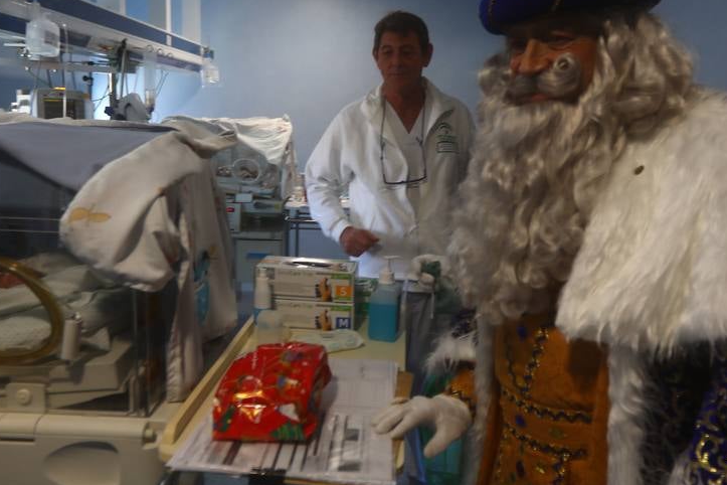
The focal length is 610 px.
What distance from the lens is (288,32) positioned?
5.93 metres

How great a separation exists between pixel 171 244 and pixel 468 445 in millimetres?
657

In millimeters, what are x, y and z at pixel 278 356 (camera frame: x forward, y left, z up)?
(1175, 160, -215)

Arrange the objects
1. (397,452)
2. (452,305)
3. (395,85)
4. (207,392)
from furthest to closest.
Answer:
1. (395,85)
2. (452,305)
3. (207,392)
4. (397,452)

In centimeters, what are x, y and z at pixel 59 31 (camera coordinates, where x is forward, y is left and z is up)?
(280, 138, 97)

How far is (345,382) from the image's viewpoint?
131 centimetres

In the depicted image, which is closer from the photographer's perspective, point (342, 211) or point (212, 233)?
point (212, 233)

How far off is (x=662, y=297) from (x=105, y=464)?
0.96 metres

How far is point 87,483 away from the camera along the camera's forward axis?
3.68 feet

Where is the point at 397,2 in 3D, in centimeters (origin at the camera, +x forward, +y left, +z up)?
(587, -35, 238)

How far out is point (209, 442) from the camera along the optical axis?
3.49 feet

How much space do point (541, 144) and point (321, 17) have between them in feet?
18.0

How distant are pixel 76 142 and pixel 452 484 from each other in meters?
1.30

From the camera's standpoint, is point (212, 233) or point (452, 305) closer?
point (212, 233)

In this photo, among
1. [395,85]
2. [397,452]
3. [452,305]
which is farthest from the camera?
[395,85]

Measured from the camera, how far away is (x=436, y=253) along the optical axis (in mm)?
2132

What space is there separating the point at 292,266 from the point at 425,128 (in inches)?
32.3

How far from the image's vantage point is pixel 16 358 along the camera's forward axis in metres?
1.14

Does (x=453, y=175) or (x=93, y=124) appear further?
(x=453, y=175)

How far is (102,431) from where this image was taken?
108 cm

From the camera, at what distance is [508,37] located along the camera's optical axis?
3.05 ft

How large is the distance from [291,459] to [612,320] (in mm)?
571

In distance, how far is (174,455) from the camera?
103 centimetres
